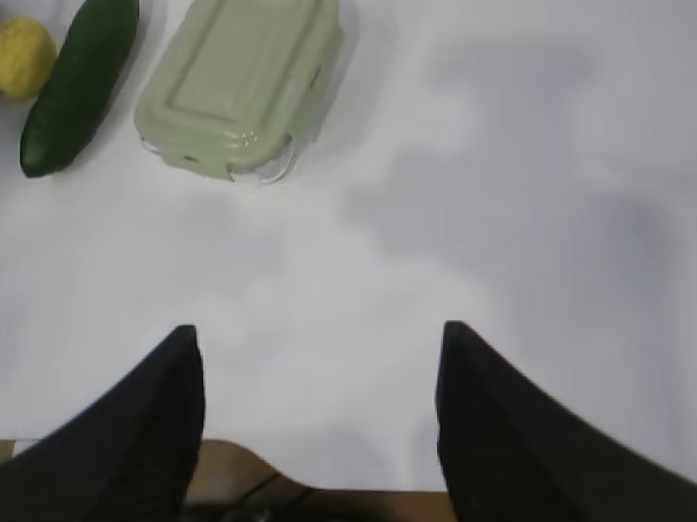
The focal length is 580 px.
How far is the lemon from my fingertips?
16.2 inches

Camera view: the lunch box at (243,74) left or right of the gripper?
left

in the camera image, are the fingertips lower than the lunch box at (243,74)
yes

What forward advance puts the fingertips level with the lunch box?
10.4 inches

